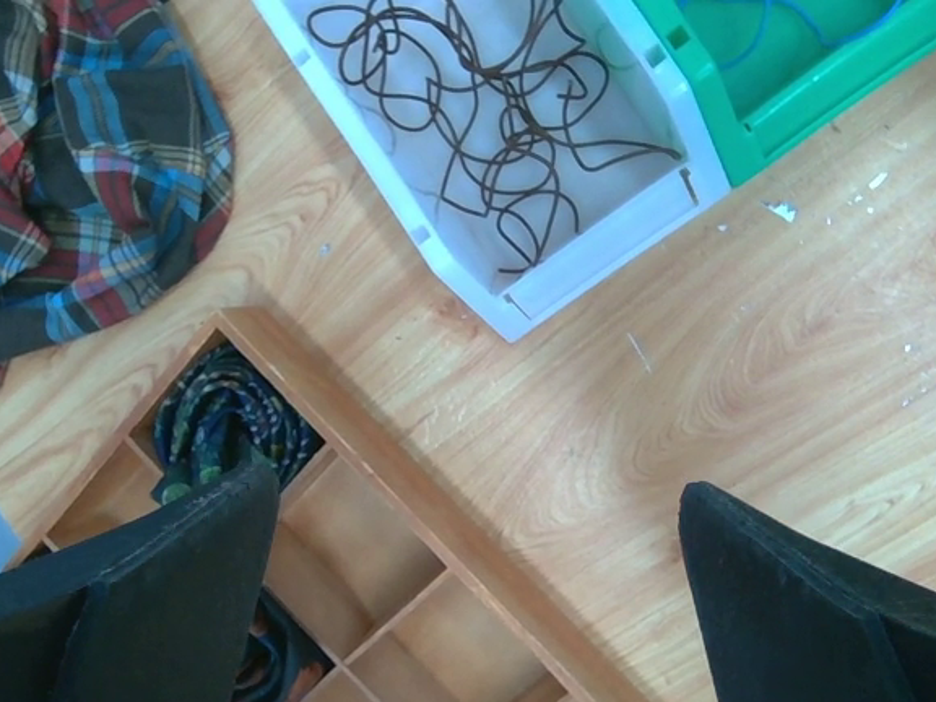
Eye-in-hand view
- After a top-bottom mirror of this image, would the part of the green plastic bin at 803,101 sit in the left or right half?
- Right
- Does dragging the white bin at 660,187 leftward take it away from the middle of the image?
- No
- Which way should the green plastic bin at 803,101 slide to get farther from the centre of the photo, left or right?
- Right
